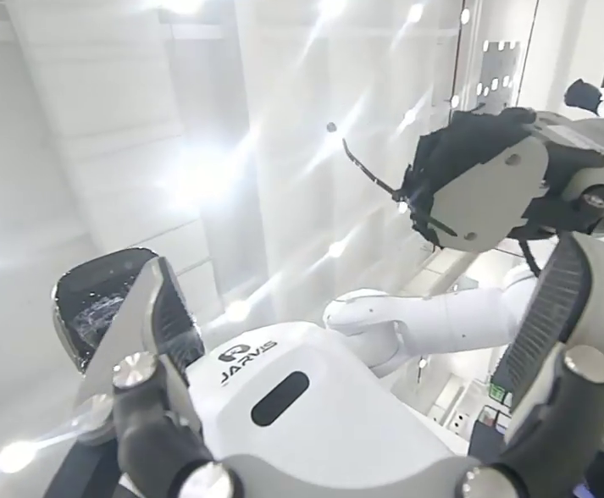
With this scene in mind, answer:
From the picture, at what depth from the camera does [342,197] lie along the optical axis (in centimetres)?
624.4

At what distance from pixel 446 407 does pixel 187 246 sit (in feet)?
14.562

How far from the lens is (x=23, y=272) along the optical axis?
4.482 meters

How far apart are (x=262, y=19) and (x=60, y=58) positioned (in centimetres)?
231.9

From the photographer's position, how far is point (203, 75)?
4.985 meters

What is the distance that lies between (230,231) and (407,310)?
5.531 metres

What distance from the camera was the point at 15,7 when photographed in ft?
12.917

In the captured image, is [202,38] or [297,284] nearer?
[202,38]

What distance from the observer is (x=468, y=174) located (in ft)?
0.455

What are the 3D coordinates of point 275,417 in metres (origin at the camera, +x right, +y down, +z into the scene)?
(-0.021, 0.155, 0.364)

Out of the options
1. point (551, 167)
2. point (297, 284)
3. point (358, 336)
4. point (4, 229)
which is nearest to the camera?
point (551, 167)

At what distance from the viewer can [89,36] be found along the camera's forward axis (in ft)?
13.989

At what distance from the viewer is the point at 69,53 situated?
4.241m

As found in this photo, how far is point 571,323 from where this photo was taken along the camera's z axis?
73mm

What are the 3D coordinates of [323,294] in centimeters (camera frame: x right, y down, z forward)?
(41.7, 74.6, 644.8)

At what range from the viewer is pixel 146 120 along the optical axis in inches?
189.52

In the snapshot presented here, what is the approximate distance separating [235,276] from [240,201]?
3.962 ft

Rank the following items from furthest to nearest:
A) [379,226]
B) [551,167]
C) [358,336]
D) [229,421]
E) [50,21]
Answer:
[379,226], [50,21], [358,336], [229,421], [551,167]

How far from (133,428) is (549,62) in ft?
26.187

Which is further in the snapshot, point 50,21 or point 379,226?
point 379,226

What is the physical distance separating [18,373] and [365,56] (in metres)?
6.119

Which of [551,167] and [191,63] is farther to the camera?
[191,63]

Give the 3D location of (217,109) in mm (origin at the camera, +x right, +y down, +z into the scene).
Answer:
(-1110, -1918, 5268)
